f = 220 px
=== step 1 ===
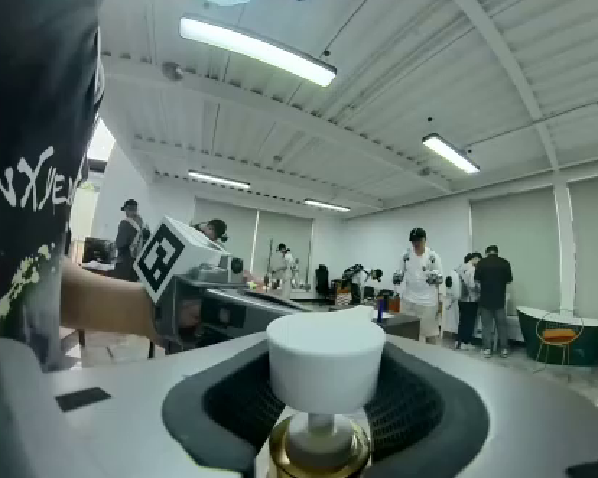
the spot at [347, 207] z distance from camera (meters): 5.20
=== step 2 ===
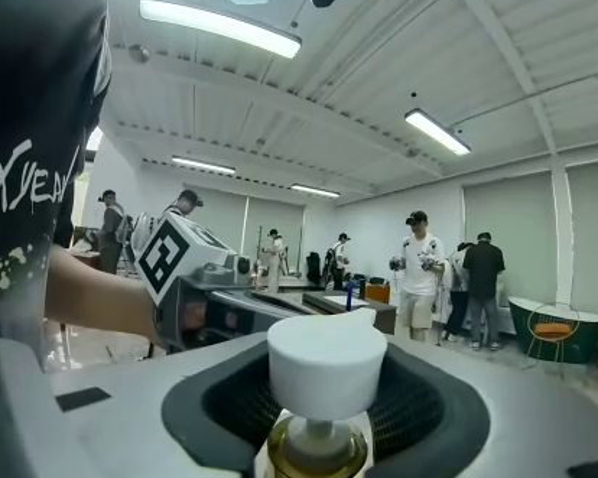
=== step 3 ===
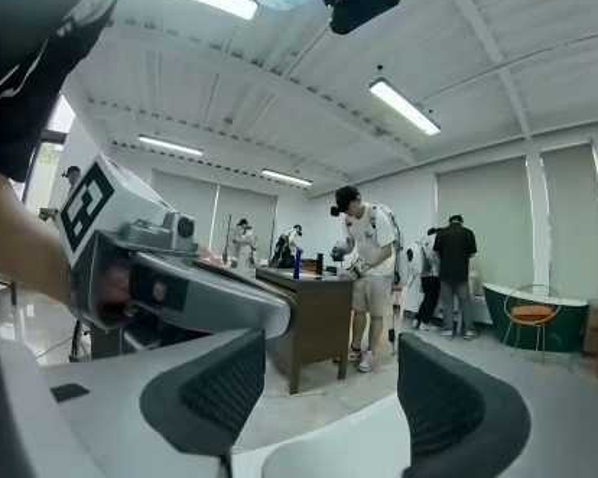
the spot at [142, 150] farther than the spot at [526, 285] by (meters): 2.12
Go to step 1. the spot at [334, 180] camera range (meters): 4.51
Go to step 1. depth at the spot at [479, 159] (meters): 2.64
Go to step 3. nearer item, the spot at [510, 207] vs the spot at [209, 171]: spot at [510, 207]
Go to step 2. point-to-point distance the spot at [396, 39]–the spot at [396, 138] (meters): 1.73
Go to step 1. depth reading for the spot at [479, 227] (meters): 3.30
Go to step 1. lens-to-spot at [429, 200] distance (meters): 4.21
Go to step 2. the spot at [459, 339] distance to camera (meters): 2.46
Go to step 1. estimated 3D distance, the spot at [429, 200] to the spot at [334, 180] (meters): 2.17
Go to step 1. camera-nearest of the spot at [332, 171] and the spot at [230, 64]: spot at [230, 64]
